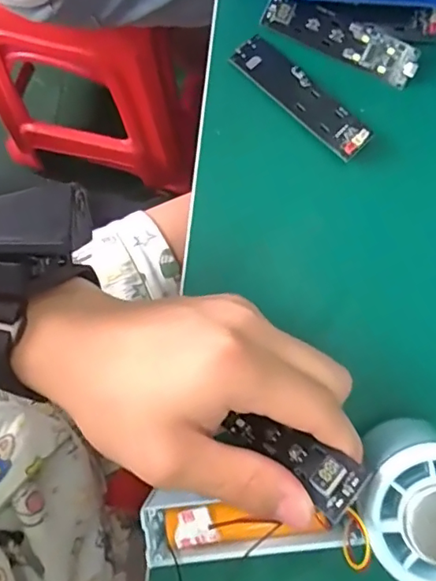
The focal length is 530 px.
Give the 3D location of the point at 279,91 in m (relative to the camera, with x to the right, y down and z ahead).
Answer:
(0.035, -0.114, 0.298)

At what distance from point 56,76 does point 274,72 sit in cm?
92.5

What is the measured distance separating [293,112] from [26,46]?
20.96 inches

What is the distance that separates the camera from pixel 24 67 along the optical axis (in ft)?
3.223

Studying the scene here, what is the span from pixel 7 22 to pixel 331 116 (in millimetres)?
552

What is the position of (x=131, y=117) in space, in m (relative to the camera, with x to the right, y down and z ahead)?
(-0.136, -0.272, 0.825)

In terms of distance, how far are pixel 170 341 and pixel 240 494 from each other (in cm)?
6.4

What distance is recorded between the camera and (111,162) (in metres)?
0.948

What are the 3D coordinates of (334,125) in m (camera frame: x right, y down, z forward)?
(0.065, -0.092, 0.292)

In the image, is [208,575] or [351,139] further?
[351,139]

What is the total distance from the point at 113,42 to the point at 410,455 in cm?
62.6

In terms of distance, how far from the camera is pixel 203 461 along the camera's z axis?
0.675ft

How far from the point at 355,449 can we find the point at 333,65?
21.2 cm

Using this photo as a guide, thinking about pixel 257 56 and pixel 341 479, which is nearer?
pixel 341 479

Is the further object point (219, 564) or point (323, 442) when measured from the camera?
point (219, 564)

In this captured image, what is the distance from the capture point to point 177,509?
24.3 cm

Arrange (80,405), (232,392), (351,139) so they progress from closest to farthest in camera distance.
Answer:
(232,392) < (80,405) < (351,139)

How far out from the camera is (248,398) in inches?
7.95

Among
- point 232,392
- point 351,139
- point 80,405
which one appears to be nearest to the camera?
point 232,392

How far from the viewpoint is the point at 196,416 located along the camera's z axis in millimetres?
203

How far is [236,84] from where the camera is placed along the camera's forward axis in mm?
302

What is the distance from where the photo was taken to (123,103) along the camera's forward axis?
78.9cm

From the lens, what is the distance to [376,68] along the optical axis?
301mm
